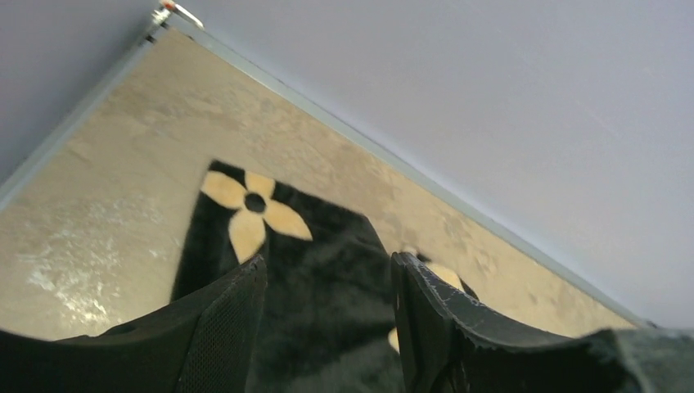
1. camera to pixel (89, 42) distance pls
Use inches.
Approx. 14.4 inches.
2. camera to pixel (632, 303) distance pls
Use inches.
Approx. 29.1 inches.
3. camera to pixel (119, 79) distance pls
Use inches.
Approx. 15.9 inches.
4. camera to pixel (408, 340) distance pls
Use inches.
Approx. 4.4 inches.
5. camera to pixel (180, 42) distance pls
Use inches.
Approx. 17.6 inches.
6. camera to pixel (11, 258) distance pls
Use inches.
Approx. 12.4 inches.
